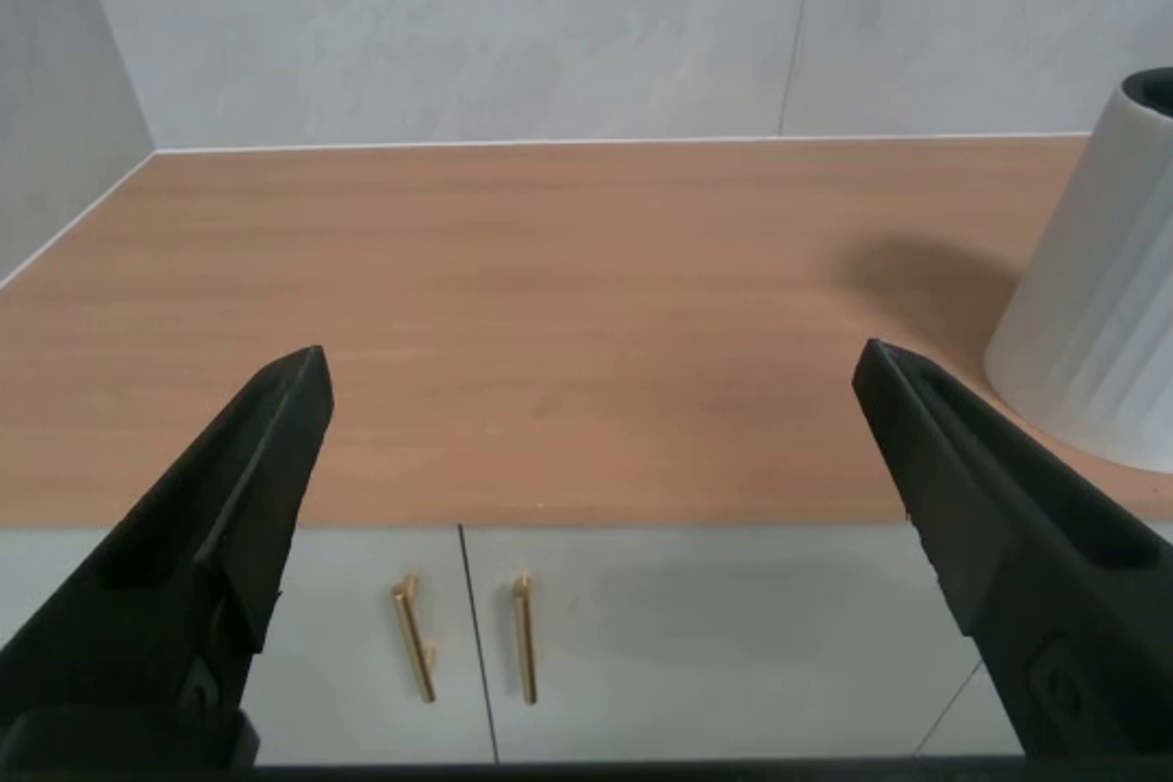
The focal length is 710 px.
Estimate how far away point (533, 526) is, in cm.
44.7
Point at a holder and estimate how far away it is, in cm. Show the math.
Location: (1134, 283)
Edges: (1113, 94), (1113, 461)
Span in pixels = 461 - 94 = 367 px
Physical span ≈ 22.4 cm
Distance = focal length × physical span / span in pixels = 710 × 22.4 / 367 = 43.3 cm
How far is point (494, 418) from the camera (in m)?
0.488
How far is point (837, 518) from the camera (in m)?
0.433
